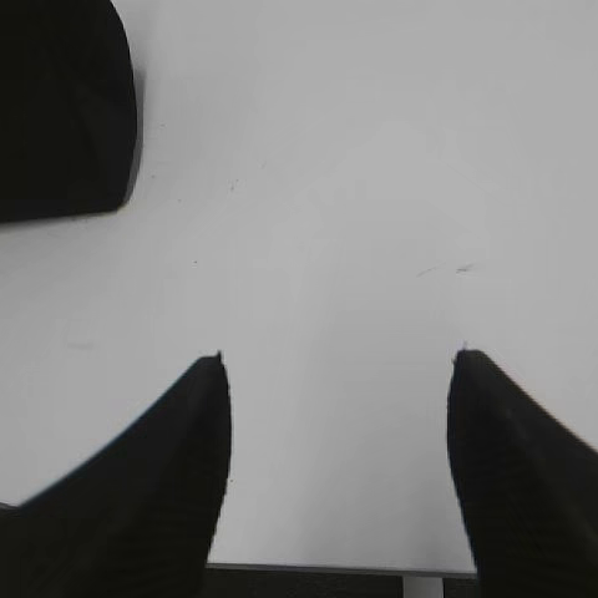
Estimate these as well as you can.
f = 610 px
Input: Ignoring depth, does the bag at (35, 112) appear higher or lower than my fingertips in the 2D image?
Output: higher
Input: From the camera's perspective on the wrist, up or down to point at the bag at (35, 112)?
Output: up
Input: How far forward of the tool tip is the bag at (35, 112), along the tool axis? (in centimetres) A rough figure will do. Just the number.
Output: 25
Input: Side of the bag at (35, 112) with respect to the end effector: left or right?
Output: left
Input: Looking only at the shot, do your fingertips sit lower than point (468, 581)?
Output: no
